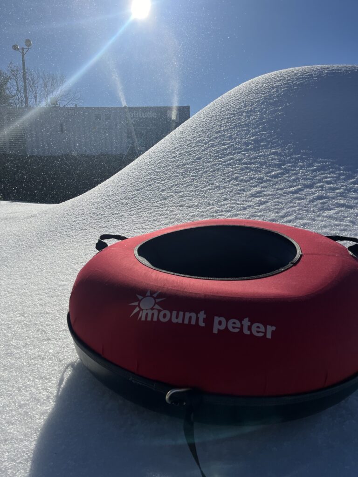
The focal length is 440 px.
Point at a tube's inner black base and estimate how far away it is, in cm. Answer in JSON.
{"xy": [219, 252], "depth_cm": 124.1}
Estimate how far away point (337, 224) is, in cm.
163.6
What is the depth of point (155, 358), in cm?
76.8
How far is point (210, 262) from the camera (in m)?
1.254
